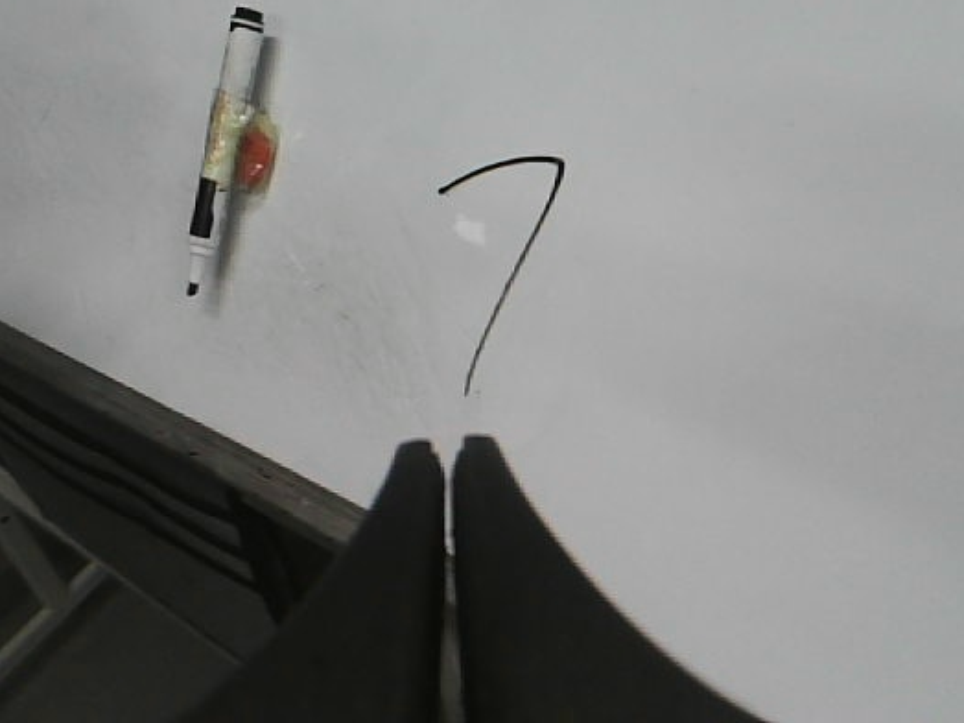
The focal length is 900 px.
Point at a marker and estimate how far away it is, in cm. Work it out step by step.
Pixel: (246, 30)
Edge pixels: (193, 296), (252, 9)
Size in the image = √((252 − 193)² + (296 − 9)²) = 293 px
Actual size ≈ 13.8 cm
Distance = focal length × actual size ÷ size in the image = 900 × 13.8 ÷ 293 = 42.4 cm
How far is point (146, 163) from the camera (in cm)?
47.6
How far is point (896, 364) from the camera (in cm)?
29.2
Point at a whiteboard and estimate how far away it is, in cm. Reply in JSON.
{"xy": [749, 382], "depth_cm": 31.7}
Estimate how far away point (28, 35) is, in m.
0.530
